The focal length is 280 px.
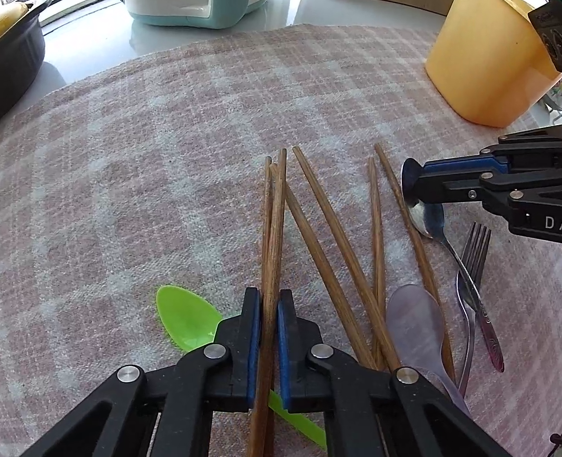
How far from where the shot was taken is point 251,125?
0.551ft

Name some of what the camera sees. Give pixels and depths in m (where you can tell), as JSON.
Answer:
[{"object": "metal fork", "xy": [474, 257], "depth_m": 0.153}, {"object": "orange plastic container", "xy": [485, 55]}, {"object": "translucent spoon", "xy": [415, 325], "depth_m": 0.135}, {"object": "green plastic spoon", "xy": [186, 315], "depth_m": 0.116}, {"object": "cloth", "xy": [107, 189], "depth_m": 0.138}]

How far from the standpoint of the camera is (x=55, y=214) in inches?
4.96

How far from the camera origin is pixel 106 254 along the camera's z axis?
12.5cm

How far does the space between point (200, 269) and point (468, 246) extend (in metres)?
0.17

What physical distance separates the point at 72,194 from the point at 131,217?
0.05 metres

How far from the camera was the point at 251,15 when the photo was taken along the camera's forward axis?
0.23 m

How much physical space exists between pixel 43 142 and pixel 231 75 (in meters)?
0.15

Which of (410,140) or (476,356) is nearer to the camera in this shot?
(476,356)

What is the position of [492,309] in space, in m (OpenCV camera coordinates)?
(0.150, 0.057, 0.147)

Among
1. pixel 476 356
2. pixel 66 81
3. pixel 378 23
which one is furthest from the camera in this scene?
pixel 378 23

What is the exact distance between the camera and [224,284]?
0.13 metres

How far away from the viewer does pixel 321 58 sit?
208 millimetres

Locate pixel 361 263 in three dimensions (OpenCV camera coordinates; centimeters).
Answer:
(4.4, 1.9, 14.5)

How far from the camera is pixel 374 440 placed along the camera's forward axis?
0.04 meters

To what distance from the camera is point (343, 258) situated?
0.14m

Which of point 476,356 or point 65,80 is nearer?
point 476,356

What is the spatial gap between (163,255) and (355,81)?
198 mm
